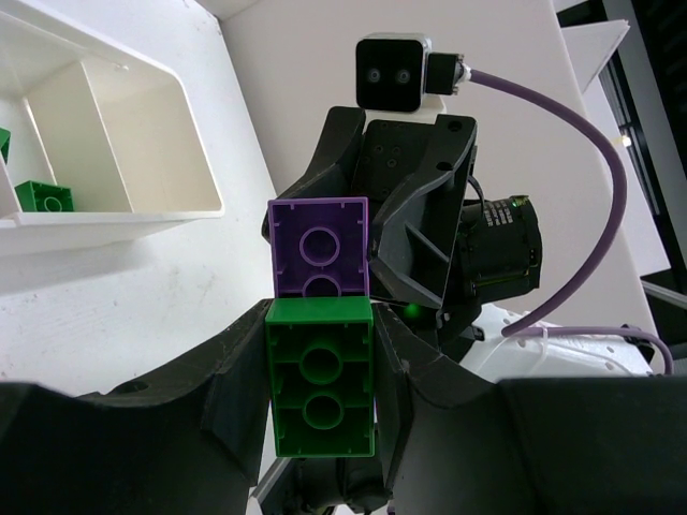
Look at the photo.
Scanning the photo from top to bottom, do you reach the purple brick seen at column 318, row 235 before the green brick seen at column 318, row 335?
yes

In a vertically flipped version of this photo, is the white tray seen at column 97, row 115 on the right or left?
left

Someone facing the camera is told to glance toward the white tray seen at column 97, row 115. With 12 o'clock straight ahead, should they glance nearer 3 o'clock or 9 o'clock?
3 o'clock

